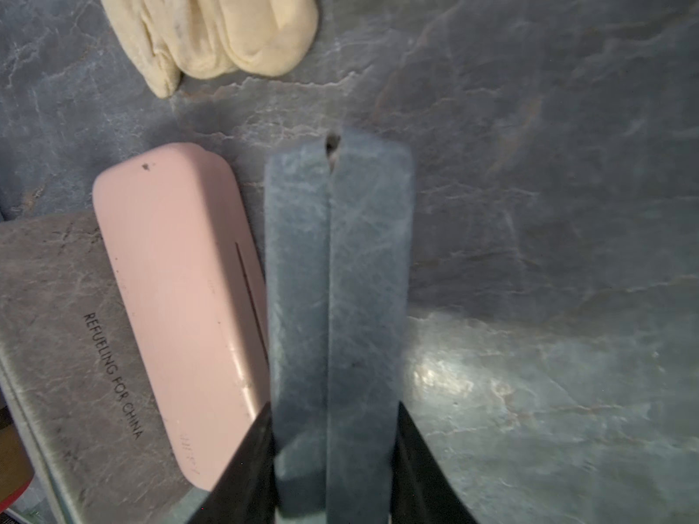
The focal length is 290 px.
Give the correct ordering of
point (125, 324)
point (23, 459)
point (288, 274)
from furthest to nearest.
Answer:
1. point (23, 459)
2. point (125, 324)
3. point (288, 274)

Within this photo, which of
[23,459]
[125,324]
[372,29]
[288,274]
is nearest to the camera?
[288,274]

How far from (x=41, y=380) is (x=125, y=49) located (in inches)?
5.81

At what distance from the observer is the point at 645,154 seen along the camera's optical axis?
9.9cm

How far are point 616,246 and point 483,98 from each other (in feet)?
0.213

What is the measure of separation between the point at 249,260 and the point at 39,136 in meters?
0.174

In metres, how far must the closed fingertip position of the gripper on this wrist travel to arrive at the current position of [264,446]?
0.027

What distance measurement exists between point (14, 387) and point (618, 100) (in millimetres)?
246

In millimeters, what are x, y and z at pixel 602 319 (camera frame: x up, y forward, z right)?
(-19, 112, 89)

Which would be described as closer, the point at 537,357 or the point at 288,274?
the point at 288,274

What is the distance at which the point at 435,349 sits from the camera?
132 mm

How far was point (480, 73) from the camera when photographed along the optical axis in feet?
0.344

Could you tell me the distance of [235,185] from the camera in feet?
0.446

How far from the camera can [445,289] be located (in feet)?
0.409

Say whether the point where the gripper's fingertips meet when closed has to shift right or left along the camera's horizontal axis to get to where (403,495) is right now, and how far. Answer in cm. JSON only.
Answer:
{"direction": "right", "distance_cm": 1.9}

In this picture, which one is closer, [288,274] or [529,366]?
[288,274]

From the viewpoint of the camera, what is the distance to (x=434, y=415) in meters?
0.139

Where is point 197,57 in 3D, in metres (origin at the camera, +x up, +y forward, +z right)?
(0.081, 0.119, -0.065)

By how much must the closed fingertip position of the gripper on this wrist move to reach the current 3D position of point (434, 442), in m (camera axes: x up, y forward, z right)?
(-0.030, 0.046, 0.046)

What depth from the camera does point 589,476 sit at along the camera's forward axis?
4.97 inches

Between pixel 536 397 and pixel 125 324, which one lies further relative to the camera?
pixel 125 324

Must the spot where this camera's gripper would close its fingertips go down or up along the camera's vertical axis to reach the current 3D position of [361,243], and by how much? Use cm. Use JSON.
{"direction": "up", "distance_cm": 5.2}

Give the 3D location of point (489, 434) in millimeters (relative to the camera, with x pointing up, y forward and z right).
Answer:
(-69, 134, 60)

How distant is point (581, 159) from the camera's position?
0.103m

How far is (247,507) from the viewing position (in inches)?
2.30

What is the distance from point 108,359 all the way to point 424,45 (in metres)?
0.191

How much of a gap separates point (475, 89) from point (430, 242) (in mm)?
53
